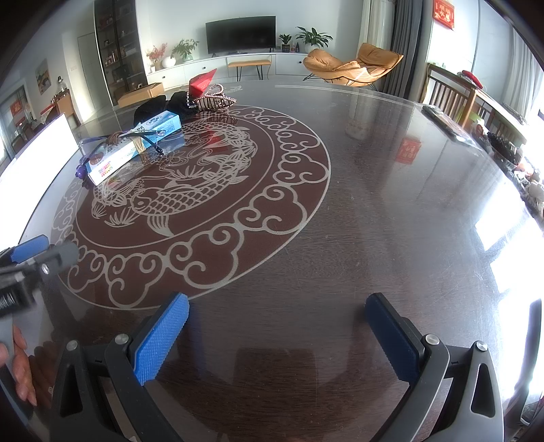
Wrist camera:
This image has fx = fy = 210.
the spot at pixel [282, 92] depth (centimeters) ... 34.6
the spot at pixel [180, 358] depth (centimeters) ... 9.6
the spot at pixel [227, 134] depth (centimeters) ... 23.6
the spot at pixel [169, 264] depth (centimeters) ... 13.1
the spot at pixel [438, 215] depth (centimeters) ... 16.0
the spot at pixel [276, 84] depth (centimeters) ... 39.1
